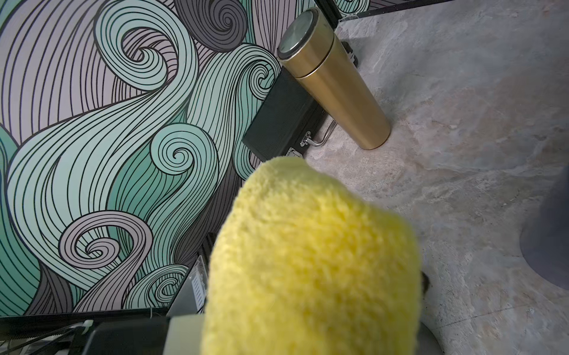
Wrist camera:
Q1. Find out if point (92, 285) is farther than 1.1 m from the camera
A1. No

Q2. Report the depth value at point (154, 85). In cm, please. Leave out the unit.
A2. 44.6

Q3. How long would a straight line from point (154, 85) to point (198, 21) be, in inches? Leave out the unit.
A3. 6.4

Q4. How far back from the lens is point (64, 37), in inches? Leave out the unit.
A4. 13.8

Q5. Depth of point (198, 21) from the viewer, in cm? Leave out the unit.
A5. 44.4

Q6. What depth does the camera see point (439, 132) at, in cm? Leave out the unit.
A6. 30.0

